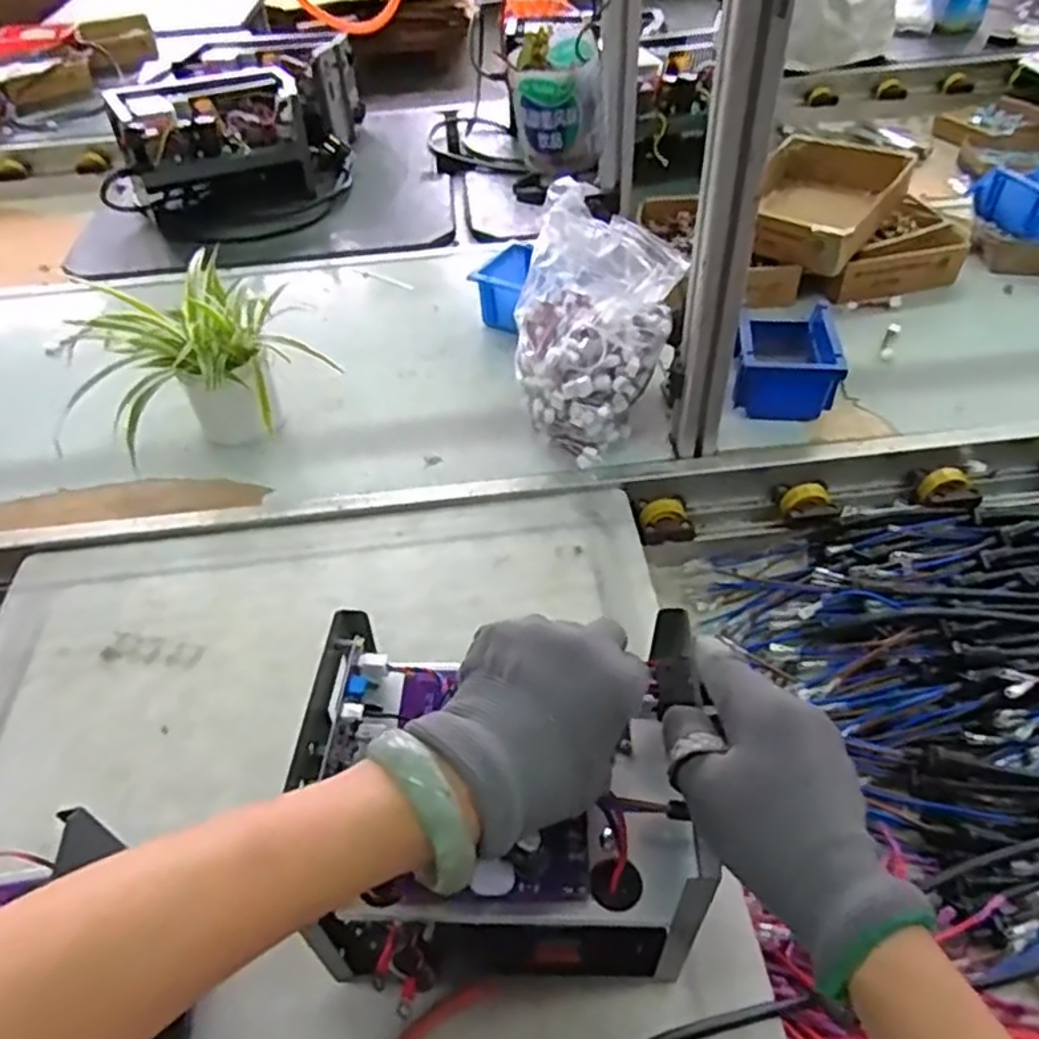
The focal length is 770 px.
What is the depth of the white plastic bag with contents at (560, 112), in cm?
52.1
